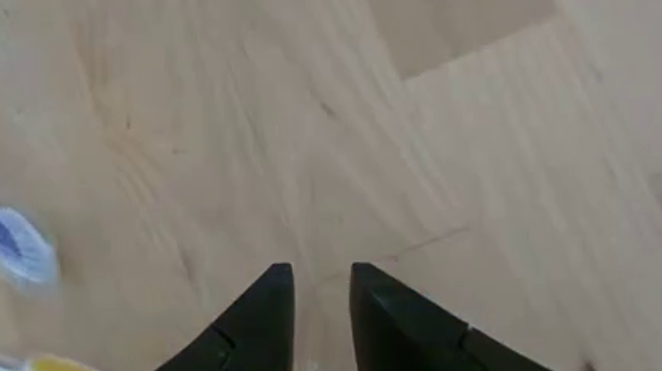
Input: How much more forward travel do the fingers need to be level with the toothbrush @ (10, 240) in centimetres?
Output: 5.3 cm more.
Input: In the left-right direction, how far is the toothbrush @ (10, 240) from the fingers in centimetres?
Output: 9.5 cm left to line up with the toothbrush @ (10, 240).
